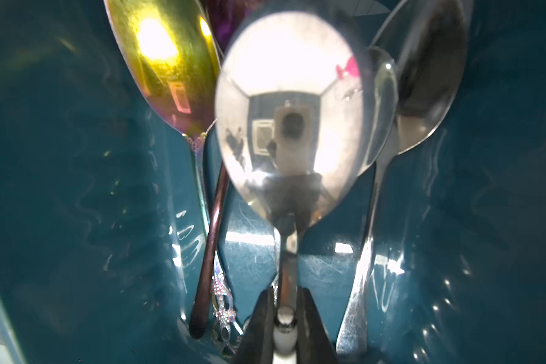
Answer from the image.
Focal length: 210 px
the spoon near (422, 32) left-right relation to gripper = right
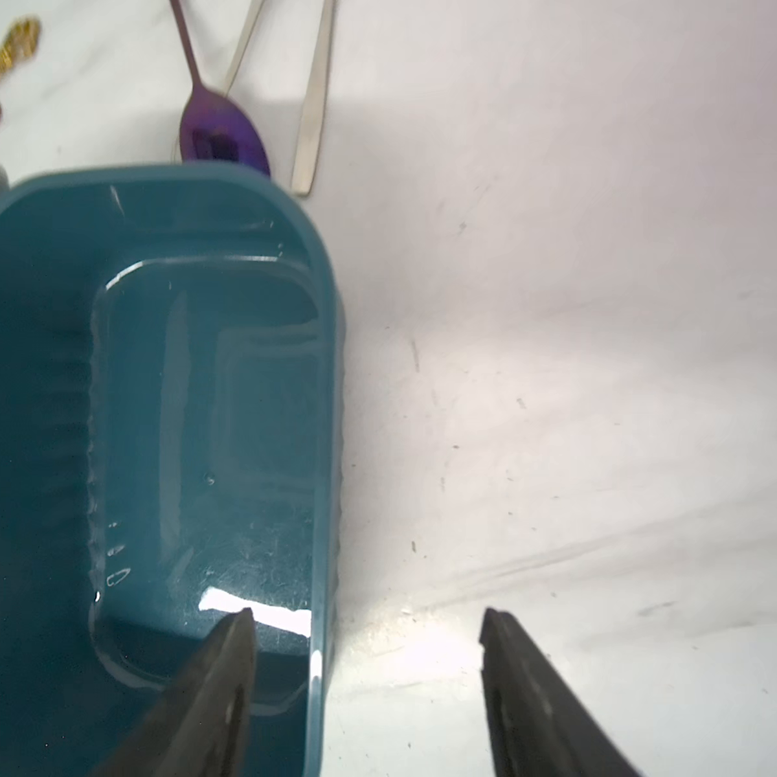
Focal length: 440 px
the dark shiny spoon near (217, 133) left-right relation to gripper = left
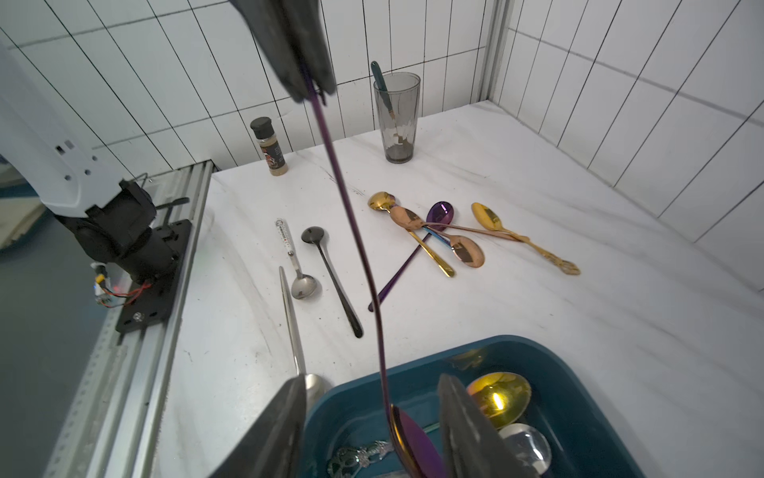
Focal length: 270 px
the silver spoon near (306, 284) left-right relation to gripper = left
